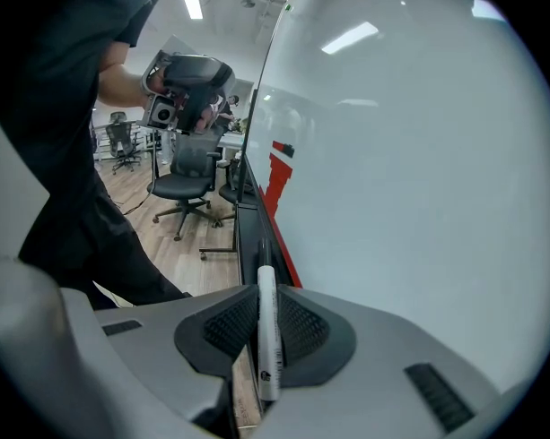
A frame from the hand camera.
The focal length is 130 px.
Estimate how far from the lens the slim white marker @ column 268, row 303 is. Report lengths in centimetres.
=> around 10.3 cm
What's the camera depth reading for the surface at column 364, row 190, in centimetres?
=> around 8.1 cm
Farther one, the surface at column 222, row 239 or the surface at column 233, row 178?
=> the surface at column 222, row 239
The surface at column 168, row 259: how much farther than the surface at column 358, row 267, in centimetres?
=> around 127.2 cm
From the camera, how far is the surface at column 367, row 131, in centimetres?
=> around 7.5 cm
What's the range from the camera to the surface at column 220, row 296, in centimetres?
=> around 7.6 cm
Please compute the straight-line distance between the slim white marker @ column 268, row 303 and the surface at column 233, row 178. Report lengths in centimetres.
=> around 157.2 cm
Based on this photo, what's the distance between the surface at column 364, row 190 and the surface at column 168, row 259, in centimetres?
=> around 192.3 cm
